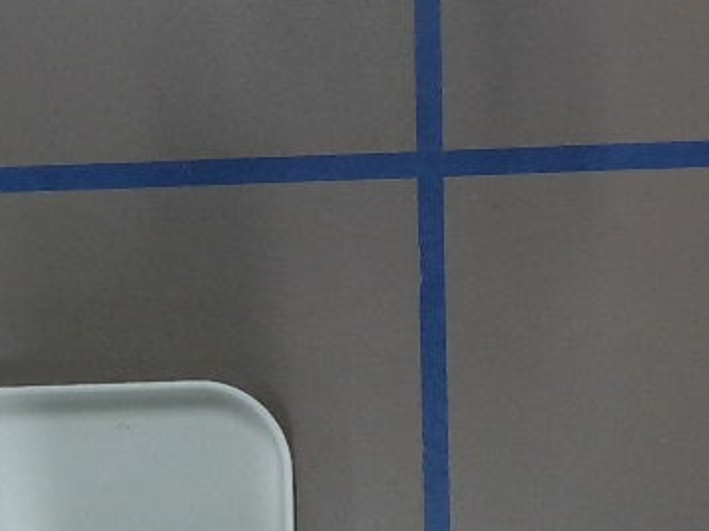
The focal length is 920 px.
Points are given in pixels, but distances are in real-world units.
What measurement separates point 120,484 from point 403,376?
0.116 meters

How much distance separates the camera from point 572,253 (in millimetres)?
352

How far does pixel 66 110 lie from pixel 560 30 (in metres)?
0.191

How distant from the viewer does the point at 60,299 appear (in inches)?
13.84

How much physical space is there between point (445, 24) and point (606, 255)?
10.7cm

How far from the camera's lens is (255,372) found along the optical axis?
351mm

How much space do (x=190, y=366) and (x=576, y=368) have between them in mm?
148

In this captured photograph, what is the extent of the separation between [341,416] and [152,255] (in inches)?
3.77

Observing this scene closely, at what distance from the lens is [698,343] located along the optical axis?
0.352 m

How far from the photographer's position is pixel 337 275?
1.155ft

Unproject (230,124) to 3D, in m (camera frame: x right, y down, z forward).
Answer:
(-0.048, -0.054, 0.353)

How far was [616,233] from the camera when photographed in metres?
0.352

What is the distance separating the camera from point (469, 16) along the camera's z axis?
0.354 m

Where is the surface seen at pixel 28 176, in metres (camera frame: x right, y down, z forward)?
(-0.126, -0.035, 0.353)

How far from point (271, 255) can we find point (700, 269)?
16.2cm

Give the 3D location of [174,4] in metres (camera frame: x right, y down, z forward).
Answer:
(-0.069, -0.100, 0.354)

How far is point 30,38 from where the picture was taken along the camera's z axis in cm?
35.4

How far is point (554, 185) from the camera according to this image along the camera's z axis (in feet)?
1.157
